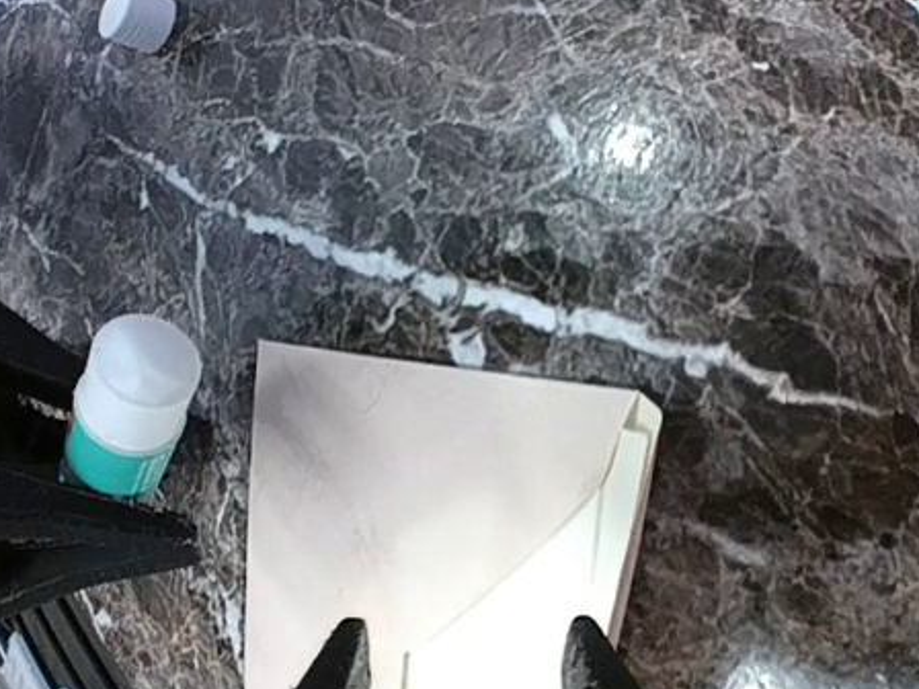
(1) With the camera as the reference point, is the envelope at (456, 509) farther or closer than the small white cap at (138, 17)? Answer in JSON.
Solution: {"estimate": "closer"}
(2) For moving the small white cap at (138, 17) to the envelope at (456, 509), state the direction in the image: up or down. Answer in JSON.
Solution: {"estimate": "down"}
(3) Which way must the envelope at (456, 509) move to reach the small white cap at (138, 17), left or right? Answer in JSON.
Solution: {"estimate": "left"}
